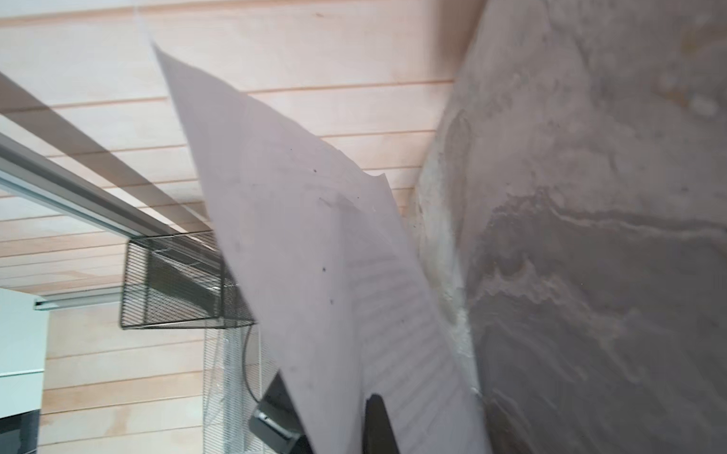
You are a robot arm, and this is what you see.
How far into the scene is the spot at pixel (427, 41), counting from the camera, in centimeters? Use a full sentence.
The distance between the lens and the spot at pixel (427, 41) is 23.5 centimeters.

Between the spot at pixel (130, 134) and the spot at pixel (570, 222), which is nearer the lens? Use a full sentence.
Looking at the spot at pixel (570, 222) and the spot at pixel (130, 134), the camera sits closer to the spot at pixel (570, 222).

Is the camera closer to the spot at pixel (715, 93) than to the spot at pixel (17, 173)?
yes

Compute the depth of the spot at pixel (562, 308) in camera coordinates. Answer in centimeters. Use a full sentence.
The camera is separated from the spot at pixel (562, 308) by 13.0 centimeters.

